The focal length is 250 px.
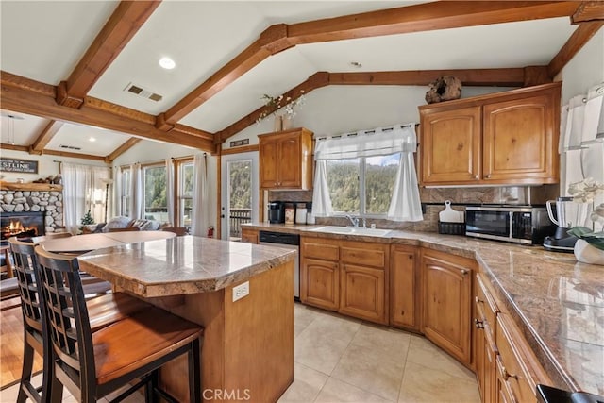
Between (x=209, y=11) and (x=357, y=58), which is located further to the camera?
(x=357, y=58)

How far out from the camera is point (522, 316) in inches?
29.5

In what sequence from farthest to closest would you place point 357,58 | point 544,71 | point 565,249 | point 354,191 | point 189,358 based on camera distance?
point 354,191 > point 357,58 > point 544,71 > point 565,249 > point 189,358

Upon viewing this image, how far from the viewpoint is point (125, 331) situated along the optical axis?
3.87 feet

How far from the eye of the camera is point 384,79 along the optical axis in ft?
9.70

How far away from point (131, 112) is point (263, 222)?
2524 millimetres

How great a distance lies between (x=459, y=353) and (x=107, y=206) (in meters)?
8.61

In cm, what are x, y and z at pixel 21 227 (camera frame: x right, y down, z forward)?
(-630, 59, 559)

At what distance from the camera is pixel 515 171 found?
2.01 meters

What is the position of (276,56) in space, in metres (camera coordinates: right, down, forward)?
(-0.31, -1.75, 3.01)

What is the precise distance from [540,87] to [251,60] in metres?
2.69

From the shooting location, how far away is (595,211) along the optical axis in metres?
1.27

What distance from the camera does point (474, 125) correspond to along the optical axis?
85.2 inches

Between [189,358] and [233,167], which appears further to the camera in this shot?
[233,167]

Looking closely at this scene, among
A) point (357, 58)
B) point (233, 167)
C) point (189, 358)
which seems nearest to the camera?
point (189, 358)

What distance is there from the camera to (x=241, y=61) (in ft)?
9.53

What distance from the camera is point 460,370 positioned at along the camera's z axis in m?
1.87

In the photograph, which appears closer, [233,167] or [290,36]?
[290,36]

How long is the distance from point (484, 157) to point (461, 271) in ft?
3.31

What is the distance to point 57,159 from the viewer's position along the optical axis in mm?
6266

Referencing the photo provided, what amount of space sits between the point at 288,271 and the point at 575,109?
2.15 metres

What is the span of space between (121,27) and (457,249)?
3.47 metres

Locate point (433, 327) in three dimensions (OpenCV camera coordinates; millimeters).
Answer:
(1132, 1087, 2145)
